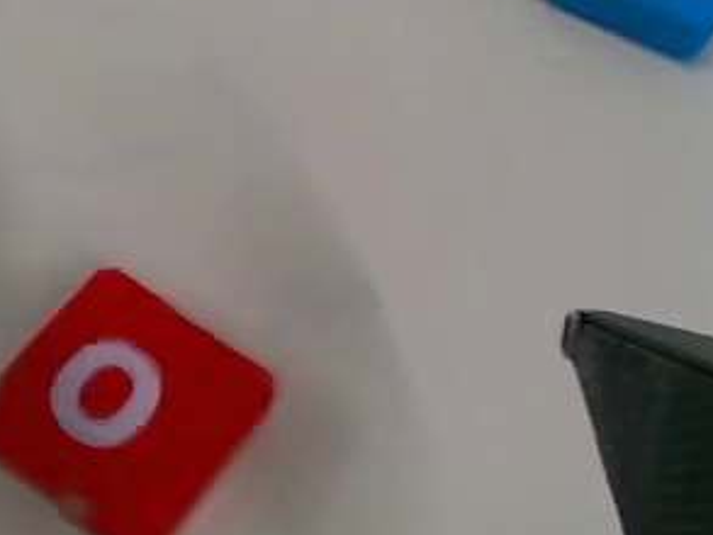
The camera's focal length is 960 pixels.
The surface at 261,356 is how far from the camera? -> About 14.4 centimetres.
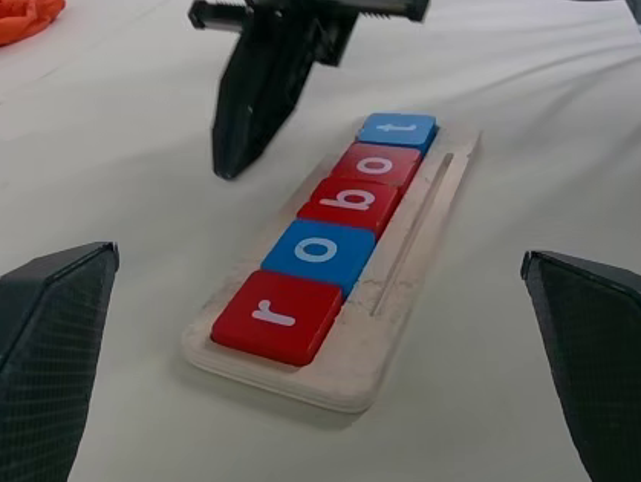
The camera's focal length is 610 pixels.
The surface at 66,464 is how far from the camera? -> About 7.5 centimetres.
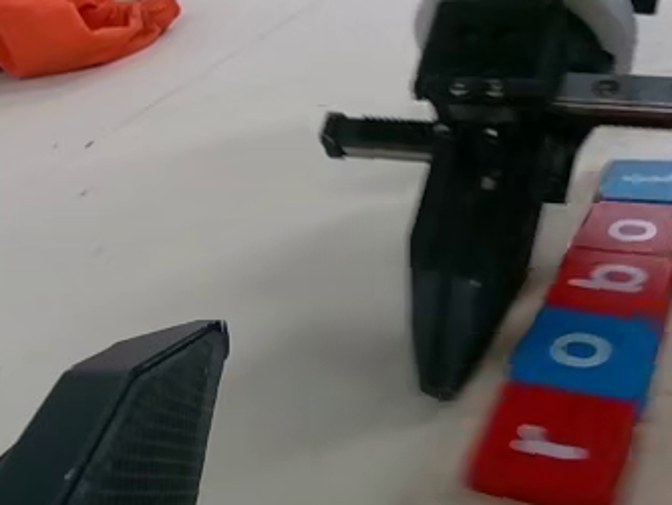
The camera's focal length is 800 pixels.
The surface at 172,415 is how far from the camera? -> About 8.3 centimetres.
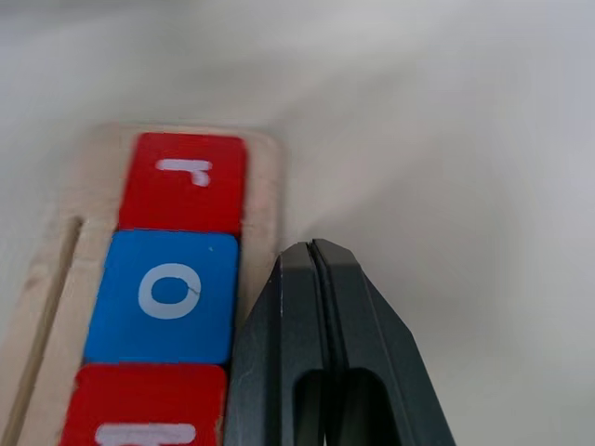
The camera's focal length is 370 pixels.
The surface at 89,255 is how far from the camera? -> About 9.6 centimetres.
